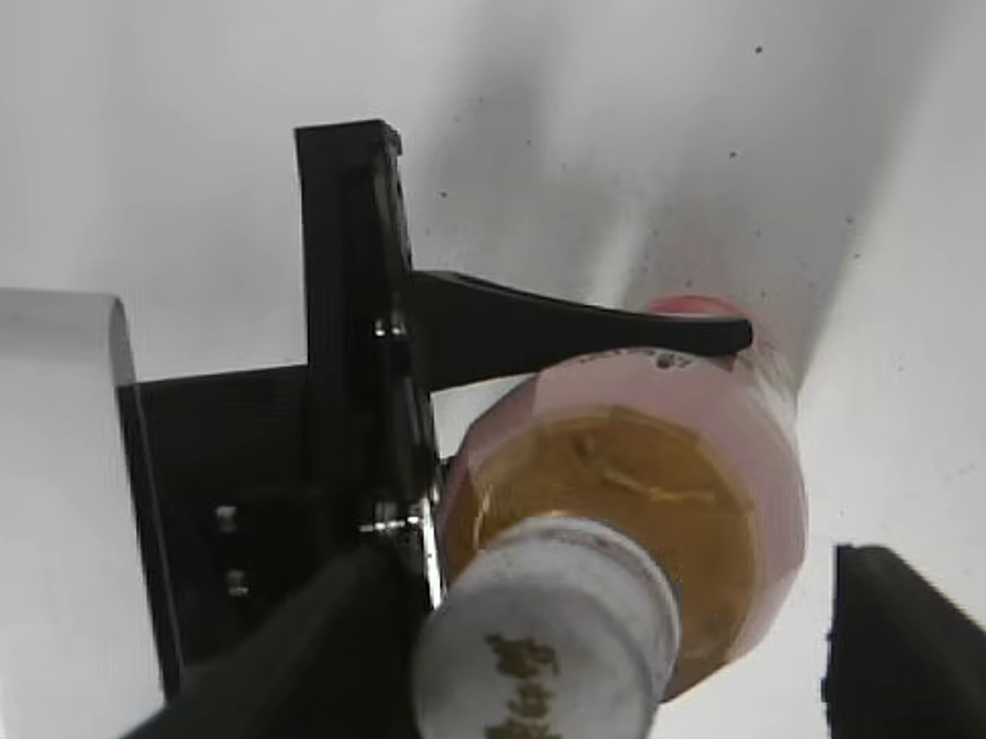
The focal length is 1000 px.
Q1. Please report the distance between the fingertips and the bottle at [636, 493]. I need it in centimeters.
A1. 2.4

